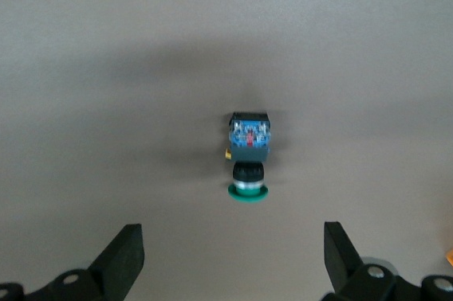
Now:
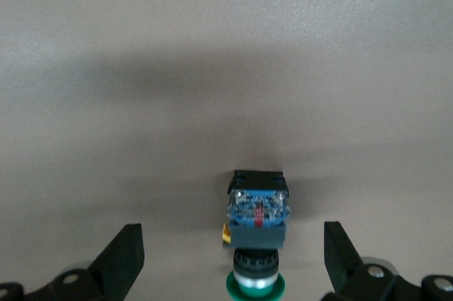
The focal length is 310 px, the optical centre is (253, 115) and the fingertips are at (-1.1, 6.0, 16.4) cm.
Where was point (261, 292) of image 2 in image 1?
[252, 192]
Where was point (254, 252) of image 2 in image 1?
[246, 164]
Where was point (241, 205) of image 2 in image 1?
[238, 131]
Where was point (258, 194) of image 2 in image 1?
[249, 124]
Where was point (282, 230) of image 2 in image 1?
[266, 149]
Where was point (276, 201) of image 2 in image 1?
[261, 128]
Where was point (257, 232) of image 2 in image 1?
[249, 151]
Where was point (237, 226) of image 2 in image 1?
[235, 146]
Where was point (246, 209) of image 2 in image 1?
[241, 135]
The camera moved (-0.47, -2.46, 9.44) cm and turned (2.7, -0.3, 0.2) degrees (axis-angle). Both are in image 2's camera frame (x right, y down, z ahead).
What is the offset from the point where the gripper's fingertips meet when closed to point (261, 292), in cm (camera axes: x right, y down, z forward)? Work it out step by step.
Match in image 1: (252, 192)
Lens distortion: small
With the camera's turn undone = (252, 192) rotated by (-2.7, 0.3, -0.2) degrees = (254, 208)
Shift in y = 208 - 292 = -84 px
Pixels from centre = 208 - 115 = 93 px
Depth = (focal length * move down - pixels from centre * move ahead) / shift = (310 * (-2.46) - 93 * 9.44) / (-84) = (-762.6 - 877.92) / (-84) = -1640.52 / (-84) = 19.5 cm
Right of the camera ≈ 0.5 cm
Down from the camera ≈ 11.3 cm
From the fingertips = (right, down, depth) - fingertips = (0.5, 11.3, 19.5) - (-1.1, 6.0, 16.4) = (1.6, 5.3, 3.1) cm
If I closed now, would that point be between the fingertips? no
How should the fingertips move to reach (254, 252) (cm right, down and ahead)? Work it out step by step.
Match in image 1: (246, 164)
Lens distortion: small
With the camera's turn undone = (246, 164) rotated by (-2.7, 0.3, -0.2) degrees = (248, 179)
Shift in y = 179 - 252 = -73 px
Pixels from centre = 179 - 115 = 64 px
Depth = (focal length * move down - pixels from centre * move ahead) / shift = (310 * (-2.46) - 64 * 9.44) / (-73) = (-762.6 - 604.16) / (-73) = -1366.76 / (-73) = 18.7 cm
Right of the camera = (x - centre x) * depth / focal length = (254 - 253) * 18.7 / 310 = 0.1 cm
Down from the camera = (y - centre y) * depth / focal length = (252 - 115) * 18.7 / 310 = 8.3 cm
From the fingertips = (right, down, depth) - fingertips = (0.1, 8.3, 18.7) - (-1.1, 6.0, 16.4) = (1.2, 2.3, 2.3) cm
If I closed now, would that point be between the fingertips? no
